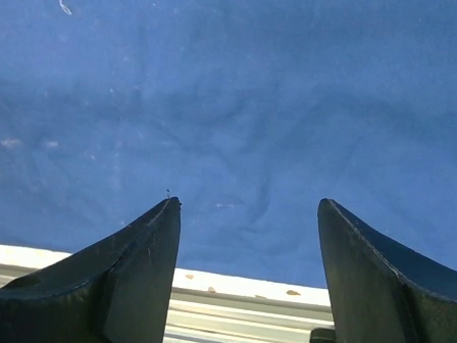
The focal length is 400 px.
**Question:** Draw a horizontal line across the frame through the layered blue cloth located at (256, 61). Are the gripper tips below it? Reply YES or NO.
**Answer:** YES

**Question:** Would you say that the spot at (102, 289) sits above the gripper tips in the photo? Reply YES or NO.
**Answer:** NO

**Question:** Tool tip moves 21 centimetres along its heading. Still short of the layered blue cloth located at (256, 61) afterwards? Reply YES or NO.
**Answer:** NO

